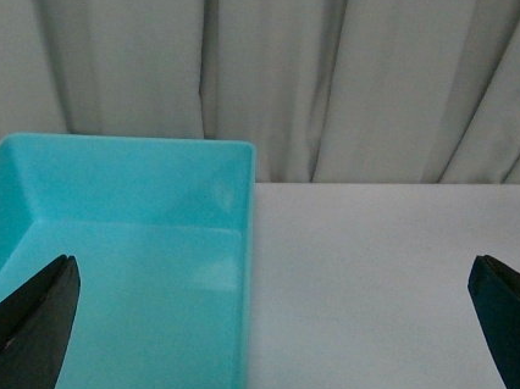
Prompt: how much left or right till im lined up with the turquoise bin located at (x=15, y=260)
Measure in cm. Round it. Don't use digits.
Response: Left twenty-one centimetres.

Prompt: What distance along the pointing axis separates the jaws from the turquoise bin located at (x=15, y=260), in cm? Round it. Don't use digits.
Response: Twenty-seven centimetres.

